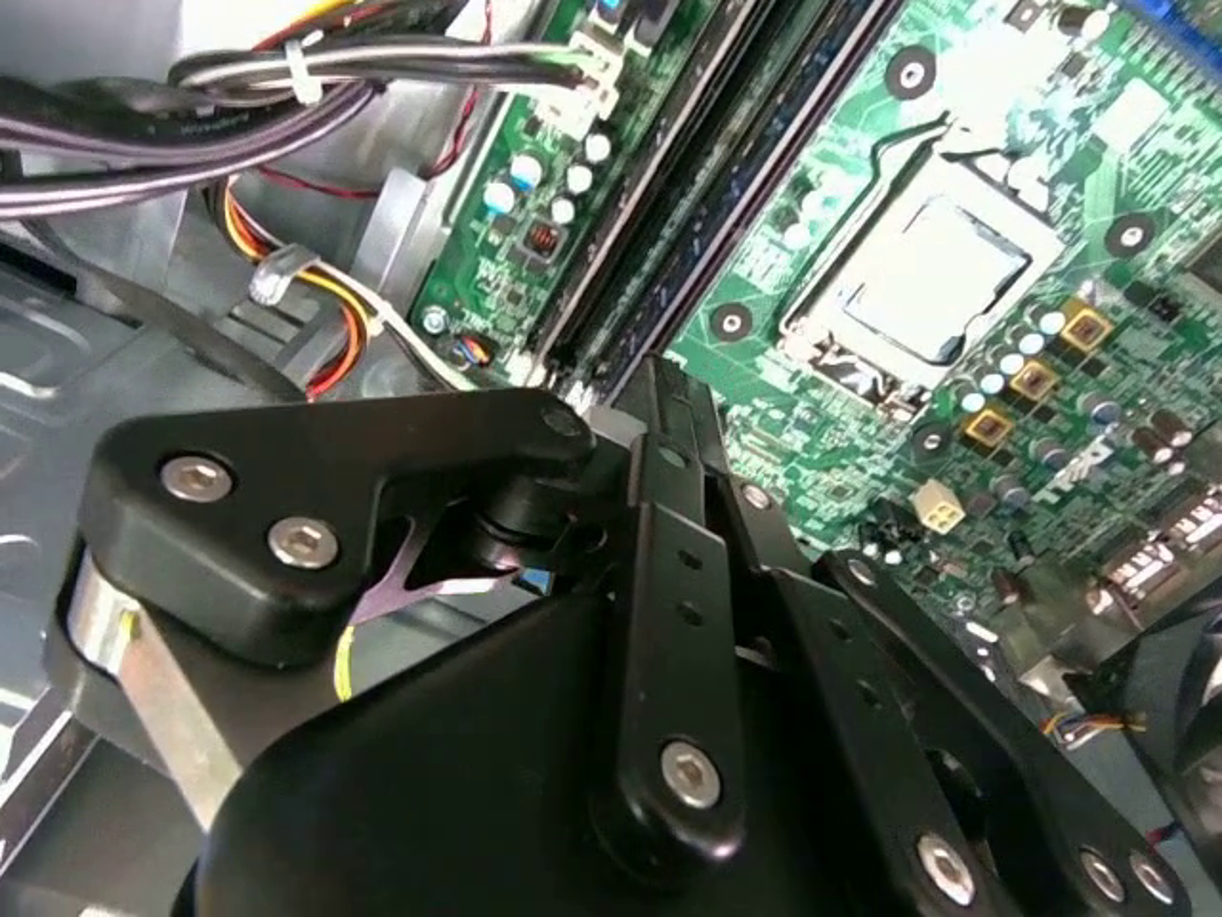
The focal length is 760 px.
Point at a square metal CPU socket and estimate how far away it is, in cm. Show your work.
Position in the image: (940, 249)
Edges: (877, 368), (984, 174)
Size in the image = sqrt((984 - 877)^2 + (368 - 174)^2) = 222 px
True size ≈ 5.6 cm
Depth = focal length * true size / size in the image = 760 * 5.6 / 222 = 19.2 cm
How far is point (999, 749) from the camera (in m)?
0.095
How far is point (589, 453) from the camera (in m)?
0.118
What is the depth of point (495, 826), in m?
0.060
